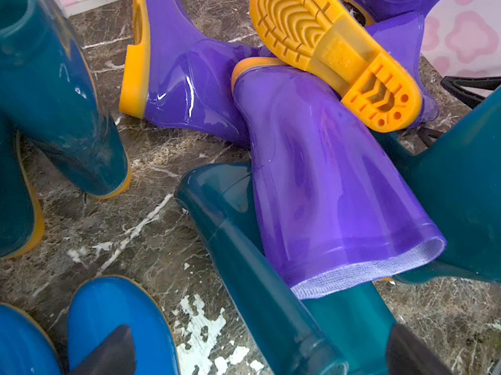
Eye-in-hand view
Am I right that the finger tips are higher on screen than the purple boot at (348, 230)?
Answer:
Nope
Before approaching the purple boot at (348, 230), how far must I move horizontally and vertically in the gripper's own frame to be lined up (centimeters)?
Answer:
Right: 7.5 cm and down: 7.0 cm
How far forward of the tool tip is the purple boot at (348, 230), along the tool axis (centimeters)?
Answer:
Roughly 14.2 cm
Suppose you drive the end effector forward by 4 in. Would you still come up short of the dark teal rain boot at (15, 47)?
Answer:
Nope
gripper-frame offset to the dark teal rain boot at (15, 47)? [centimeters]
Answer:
Left: 9.6 cm, up: 7.4 cm and forward: 6.5 cm
